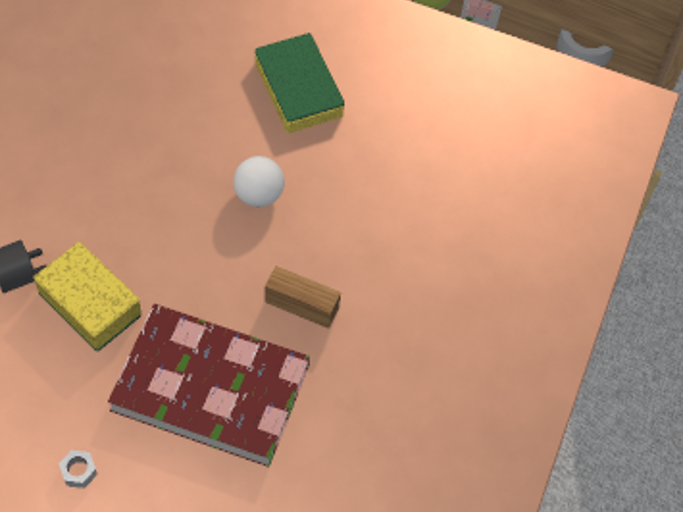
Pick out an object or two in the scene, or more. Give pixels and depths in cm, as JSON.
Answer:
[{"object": "ball", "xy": [258, 181], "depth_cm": 147.9}, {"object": "sponge", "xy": [299, 83], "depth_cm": 157.4}, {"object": "book", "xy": [210, 384], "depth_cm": 139.1}]

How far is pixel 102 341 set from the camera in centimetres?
141.8

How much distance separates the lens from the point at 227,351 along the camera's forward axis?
1409 millimetres

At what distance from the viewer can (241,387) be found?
4.562 feet

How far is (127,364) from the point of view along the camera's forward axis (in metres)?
1.396

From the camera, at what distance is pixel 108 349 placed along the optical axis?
56.31 inches

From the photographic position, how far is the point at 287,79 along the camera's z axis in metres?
1.576
